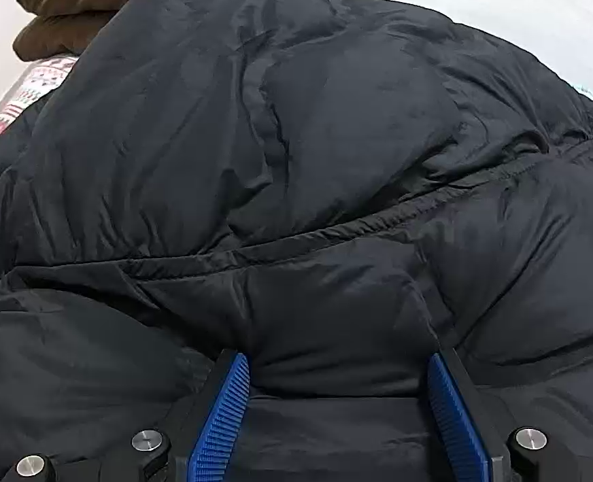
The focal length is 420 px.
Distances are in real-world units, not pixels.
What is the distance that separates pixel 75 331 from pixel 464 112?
15.1cm

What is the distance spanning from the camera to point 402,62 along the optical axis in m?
0.14

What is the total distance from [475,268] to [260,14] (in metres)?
0.13

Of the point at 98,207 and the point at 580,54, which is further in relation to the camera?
the point at 580,54

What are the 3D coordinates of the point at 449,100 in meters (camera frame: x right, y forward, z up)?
(0.053, 0.136, 0.050)

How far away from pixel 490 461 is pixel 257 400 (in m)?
0.07

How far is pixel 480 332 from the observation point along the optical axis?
0.388ft

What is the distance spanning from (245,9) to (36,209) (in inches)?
4.45

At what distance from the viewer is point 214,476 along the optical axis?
0.260 ft

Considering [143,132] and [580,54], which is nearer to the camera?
[143,132]

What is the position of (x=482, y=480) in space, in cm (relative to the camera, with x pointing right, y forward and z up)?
(3.3, 6.3, -4.4)

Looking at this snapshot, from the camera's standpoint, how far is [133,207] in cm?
12.5

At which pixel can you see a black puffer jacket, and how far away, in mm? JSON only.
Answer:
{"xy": [312, 211], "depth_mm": 117}

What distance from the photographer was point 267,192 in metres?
0.12

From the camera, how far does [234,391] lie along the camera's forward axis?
10.4 centimetres

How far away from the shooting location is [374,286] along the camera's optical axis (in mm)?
109

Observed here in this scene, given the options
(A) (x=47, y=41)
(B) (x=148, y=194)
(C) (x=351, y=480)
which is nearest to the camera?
(C) (x=351, y=480)

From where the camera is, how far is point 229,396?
0.10 metres
